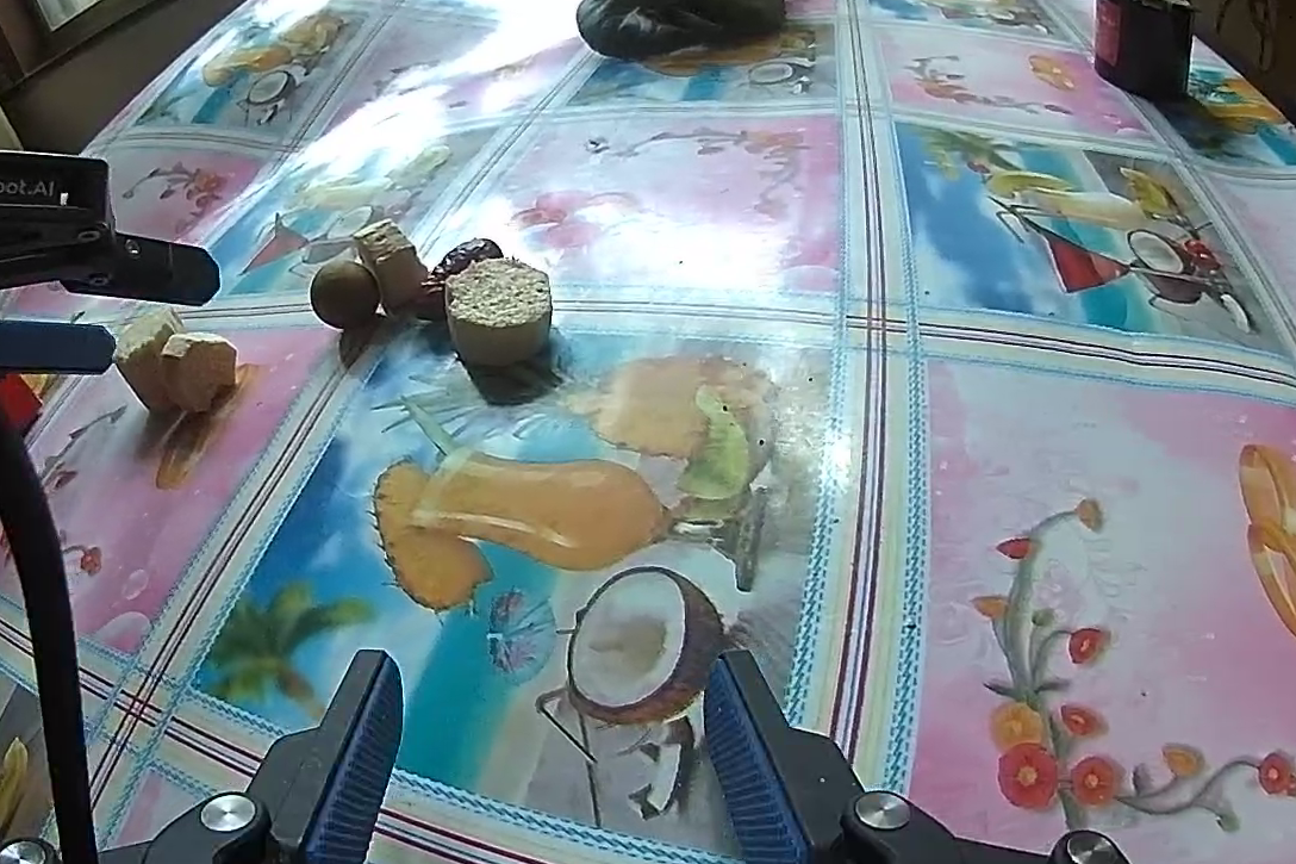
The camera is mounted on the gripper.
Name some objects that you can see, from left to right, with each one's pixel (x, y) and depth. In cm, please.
1. beige food chunk: [199, 370], 21.0 cm
2. brown round nut: [343, 292], 21.7 cm
3. beige food chunk: [397, 267], 22.0 cm
4. brown round nut: [431, 302], 21.4 cm
5. beige round food piece: [499, 310], 19.3 cm

